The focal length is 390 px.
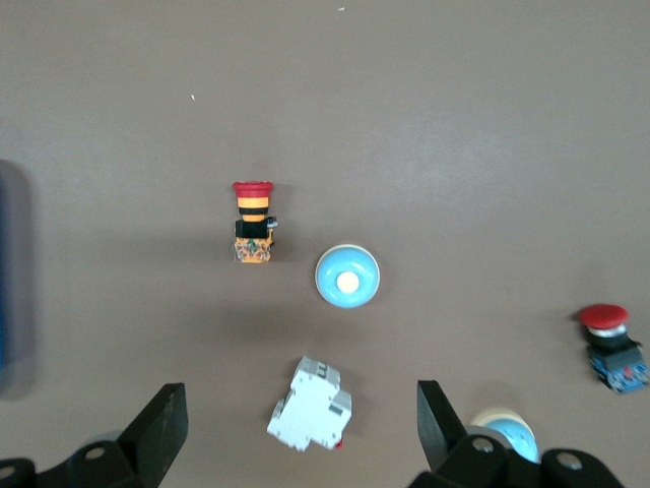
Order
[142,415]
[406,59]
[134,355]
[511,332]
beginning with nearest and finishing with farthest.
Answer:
[142,415], [406,59], [511,332], [134,355]

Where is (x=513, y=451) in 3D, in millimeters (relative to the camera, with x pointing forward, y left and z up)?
(106, -51, -56)

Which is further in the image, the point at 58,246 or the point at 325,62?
the point at 58,246

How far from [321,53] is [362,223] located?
0.552ft

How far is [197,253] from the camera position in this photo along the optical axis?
40.6cm

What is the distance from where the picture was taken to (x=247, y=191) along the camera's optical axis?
0.365 meters

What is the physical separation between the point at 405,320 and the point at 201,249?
22.2cm

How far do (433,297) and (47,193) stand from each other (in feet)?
1.361

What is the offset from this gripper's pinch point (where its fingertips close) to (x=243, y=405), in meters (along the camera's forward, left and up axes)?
(0.259, 0.080, -0.112)

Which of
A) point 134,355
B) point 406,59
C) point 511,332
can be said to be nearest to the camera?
point 406,59

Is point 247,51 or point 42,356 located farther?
point 42,356

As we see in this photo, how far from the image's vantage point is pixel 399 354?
0.407 metres

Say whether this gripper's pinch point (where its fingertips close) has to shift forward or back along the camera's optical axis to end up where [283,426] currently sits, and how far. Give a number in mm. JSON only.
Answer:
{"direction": "forward", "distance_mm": 221}

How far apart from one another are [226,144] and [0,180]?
246 mm

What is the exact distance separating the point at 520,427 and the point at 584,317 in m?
0.124

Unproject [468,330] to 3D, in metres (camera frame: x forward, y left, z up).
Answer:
(0.399, -0.144, -0.087)

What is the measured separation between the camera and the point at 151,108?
1.285 ft

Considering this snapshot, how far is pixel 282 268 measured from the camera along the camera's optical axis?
40.3 cm

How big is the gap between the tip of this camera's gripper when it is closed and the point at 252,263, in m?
0.253

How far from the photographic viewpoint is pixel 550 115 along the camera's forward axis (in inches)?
14.57

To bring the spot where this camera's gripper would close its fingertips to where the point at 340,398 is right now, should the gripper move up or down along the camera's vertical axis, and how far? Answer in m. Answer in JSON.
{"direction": "down", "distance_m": 0.093}

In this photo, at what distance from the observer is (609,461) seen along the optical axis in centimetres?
40.6

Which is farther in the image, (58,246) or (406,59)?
(58,246)

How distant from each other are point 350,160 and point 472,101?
128mm

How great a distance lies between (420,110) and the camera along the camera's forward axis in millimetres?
377

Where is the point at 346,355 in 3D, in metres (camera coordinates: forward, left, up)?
(0.410, -0.020, -0.114)

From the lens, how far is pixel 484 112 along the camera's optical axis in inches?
14.71
